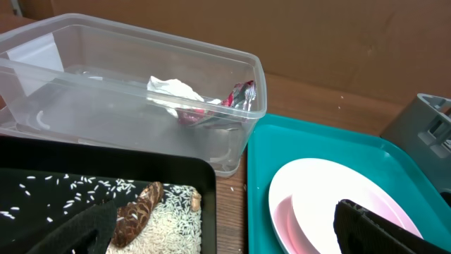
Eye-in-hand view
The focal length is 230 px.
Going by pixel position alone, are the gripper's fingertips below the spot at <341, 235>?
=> No.
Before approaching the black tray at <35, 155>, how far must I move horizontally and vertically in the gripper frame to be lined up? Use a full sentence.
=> Aligning the claw with the black tray at <35, 155> in the gripper frame takes 20.1 cm left and 6.0 cm down.
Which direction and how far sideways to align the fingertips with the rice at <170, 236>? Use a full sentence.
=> In the left-right direction, the rice at <170, 236> is displaced from the claw by 5.5 cm left.
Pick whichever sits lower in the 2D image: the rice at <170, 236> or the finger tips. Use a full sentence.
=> In the 2D image, the rice at <170, 236> appears lower than the finger tips.
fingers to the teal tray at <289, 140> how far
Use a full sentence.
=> The Euclidean distance from the gripper fingertips to the teal tray at <289, 140> is 32.0 cm.
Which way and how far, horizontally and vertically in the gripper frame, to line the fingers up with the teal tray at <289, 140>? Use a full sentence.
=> The alignment correction needed for the teal tray at <289, 140> in the tool frame is 10.9 cm right and 12.1 cm down.
